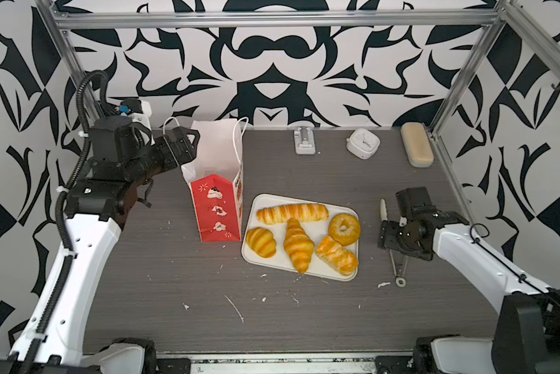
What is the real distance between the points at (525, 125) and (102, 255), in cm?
98.7
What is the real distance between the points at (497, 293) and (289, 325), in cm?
47.0
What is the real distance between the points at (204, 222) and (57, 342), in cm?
50.2
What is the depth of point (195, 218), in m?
0.869
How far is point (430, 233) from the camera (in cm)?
62.5
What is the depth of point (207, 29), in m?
1.001
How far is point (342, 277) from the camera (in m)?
0.885
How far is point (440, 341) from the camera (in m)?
0.643
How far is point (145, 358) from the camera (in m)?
0.661
